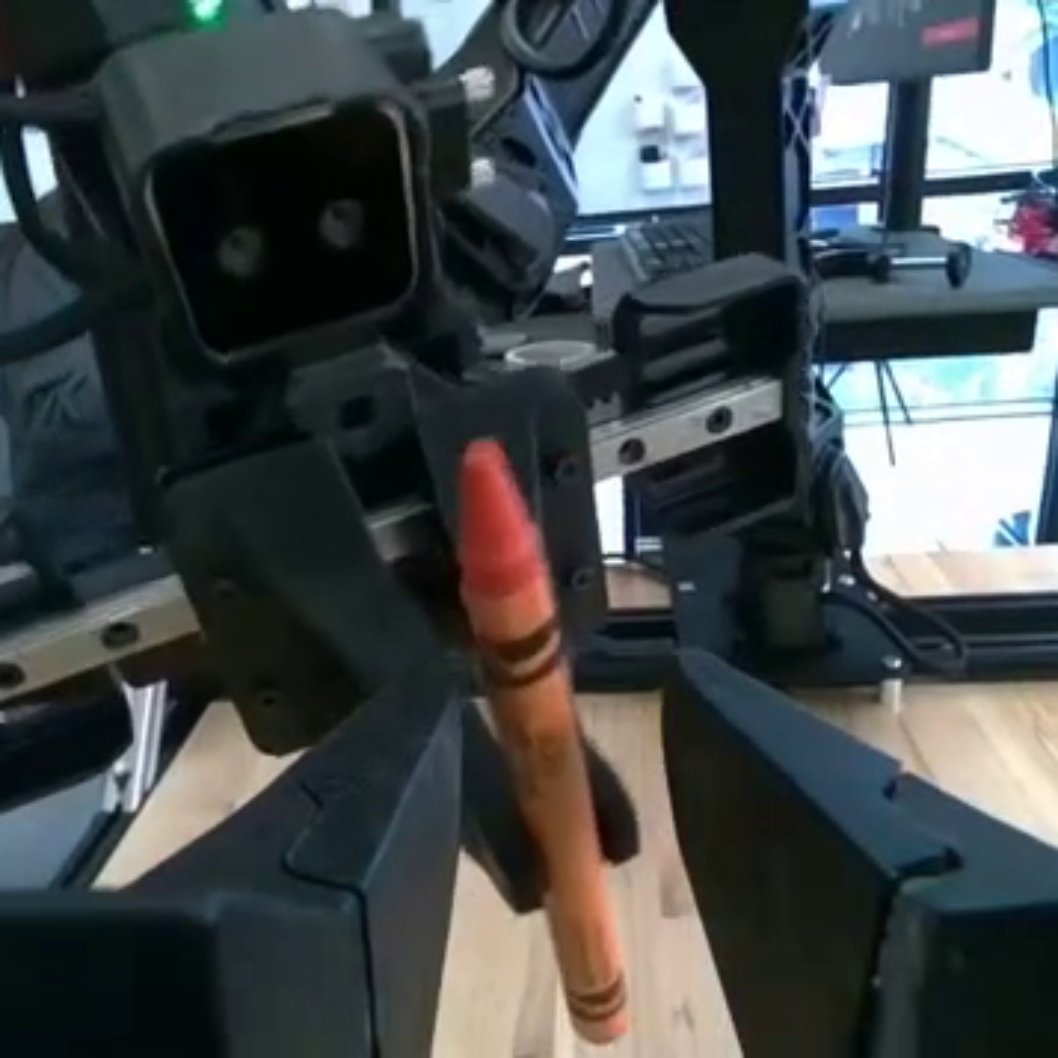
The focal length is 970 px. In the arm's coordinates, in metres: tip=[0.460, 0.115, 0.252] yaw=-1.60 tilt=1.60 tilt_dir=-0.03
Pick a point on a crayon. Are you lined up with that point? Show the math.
Crayon: pixel (520, 689)
Going straight down, the gripper lands at: (583, 813)
Gap right in the image ~ -0.007 m
Gap up in the image ~ -0.008 m (measured parallel to the ground, though from here the point appears above the landing spot)
Image right, in the arm's axes = (cos(yaw), sin(yaw)) = (cos(-1.60), sin(-1.60)) = (-0.029, -1.000)
Image up, in the arm's axes = (-sin(yaw), cos(yaw)) = (1.000, -0.029)
Move = gap right * image right + gap up * image up = -0.007 * (-0.029, -1.000) + (-0.008) * (1.000, -0.029) = (-0.008, 0.007) m
Target = tip + move = (0.460, 0.115) + (-0.008, 0.007) = (0.452, 0.122) m
Length of the move = sqrt((-0.008)**2 + 0.007**2) = 0.011 m
Lined up (within 0.02 m)? 0.011 < 0.02, so yes
